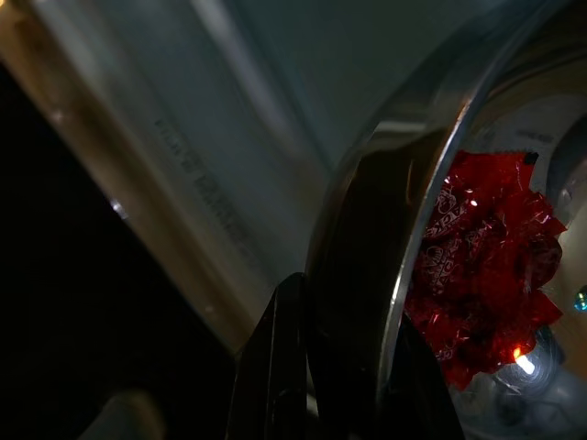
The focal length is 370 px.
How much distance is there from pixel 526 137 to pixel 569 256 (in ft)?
0.23

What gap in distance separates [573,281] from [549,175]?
0.06 m

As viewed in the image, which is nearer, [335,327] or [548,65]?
[335,327]

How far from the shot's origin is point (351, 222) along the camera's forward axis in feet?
0.24

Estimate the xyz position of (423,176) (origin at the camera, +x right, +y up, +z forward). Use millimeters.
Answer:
(22, 7, 64)

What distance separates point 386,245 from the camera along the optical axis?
0.216 ft

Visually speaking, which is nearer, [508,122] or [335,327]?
[335,327]

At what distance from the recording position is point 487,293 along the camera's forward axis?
13.2 centimetres

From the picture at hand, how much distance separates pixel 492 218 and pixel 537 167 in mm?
42

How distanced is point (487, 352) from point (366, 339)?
0.10 metres

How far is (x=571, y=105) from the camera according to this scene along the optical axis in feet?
0.45

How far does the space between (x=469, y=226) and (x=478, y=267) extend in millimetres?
15

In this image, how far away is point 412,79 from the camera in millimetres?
83

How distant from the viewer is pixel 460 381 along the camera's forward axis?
138mm

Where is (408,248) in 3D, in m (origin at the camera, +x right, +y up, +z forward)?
(0.019, -0.006, 0.063)

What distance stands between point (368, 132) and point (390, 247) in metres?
0.03

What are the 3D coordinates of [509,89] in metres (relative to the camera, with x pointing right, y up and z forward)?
(0.071, 0.042, 0.123)

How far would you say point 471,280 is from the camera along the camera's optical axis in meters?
0.13

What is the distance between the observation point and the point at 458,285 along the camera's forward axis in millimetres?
129

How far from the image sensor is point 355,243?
72 mm

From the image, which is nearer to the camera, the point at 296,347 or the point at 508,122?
the point at 296,347
